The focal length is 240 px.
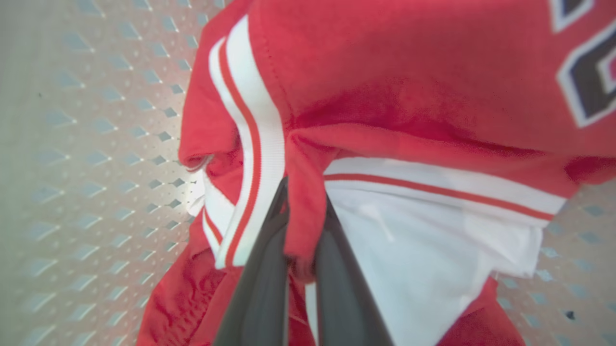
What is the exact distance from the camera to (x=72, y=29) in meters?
0.073

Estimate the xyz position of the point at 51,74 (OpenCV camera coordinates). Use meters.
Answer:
(-0.084, -0.030, 0.072)

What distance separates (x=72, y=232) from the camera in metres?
0.089

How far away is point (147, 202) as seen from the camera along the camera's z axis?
123 millimetres

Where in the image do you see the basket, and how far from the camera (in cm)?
[96, 143], 9.2 cm

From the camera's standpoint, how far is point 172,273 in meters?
0.139

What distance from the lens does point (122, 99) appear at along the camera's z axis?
0.319 feet

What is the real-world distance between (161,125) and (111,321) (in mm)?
100

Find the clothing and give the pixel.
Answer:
(385, 96)

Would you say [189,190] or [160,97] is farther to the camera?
[189,190]

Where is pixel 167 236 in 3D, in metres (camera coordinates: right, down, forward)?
(-0.085, 0.043, 0.140)

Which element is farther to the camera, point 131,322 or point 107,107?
point 131,322

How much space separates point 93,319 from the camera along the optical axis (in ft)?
0.327

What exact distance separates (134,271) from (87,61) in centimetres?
10.2

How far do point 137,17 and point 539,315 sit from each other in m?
0.227

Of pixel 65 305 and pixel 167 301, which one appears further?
pixel 167 301

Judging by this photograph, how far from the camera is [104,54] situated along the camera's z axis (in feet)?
0.278

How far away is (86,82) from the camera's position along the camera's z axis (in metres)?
0.082
